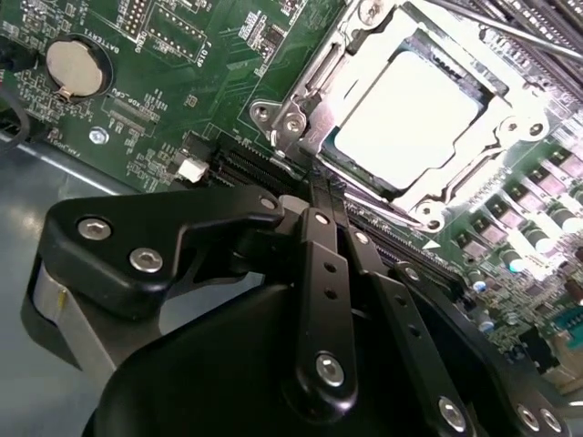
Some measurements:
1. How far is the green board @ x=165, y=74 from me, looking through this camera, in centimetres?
13.7 centimetres
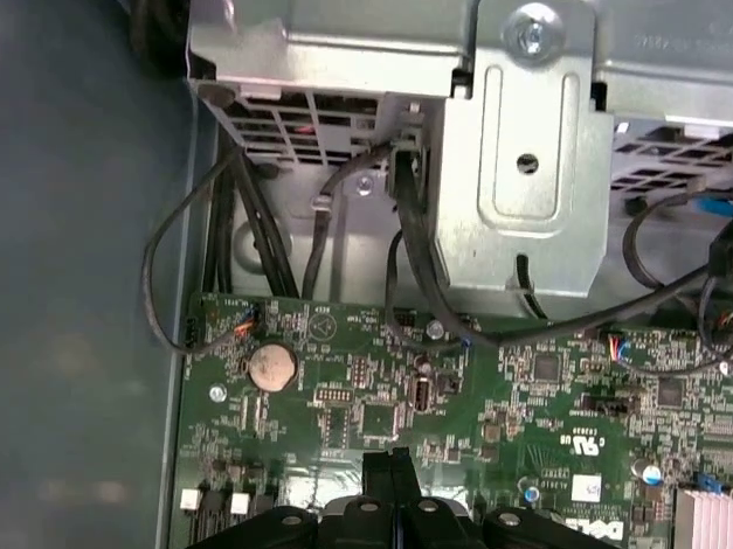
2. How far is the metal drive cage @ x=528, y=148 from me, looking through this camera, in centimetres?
12.9 centimetres
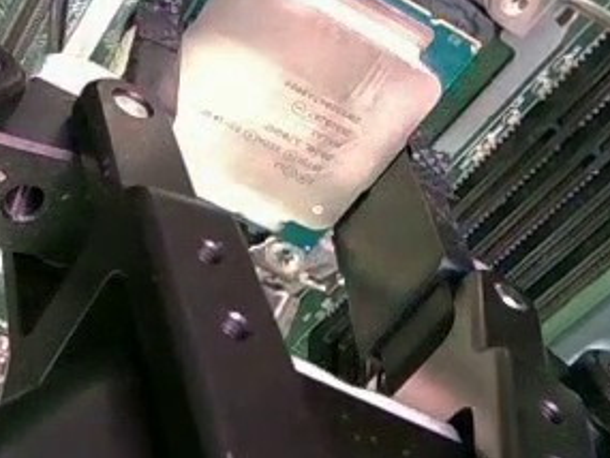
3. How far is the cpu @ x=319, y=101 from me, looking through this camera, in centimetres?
14.4 centimetres
